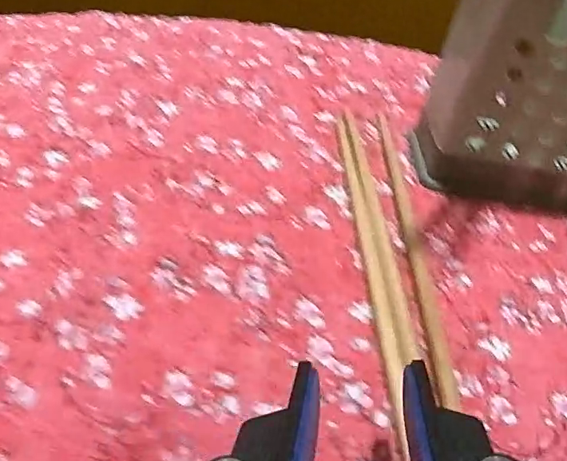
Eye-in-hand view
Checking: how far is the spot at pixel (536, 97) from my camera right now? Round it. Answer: That's 20 cm.
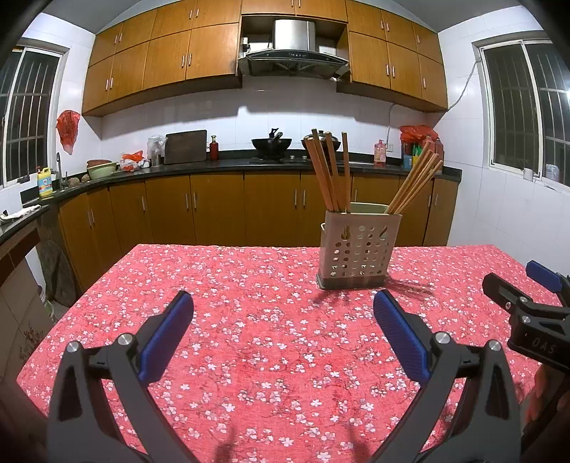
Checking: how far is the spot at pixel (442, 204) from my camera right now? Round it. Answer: That's 162 cm.
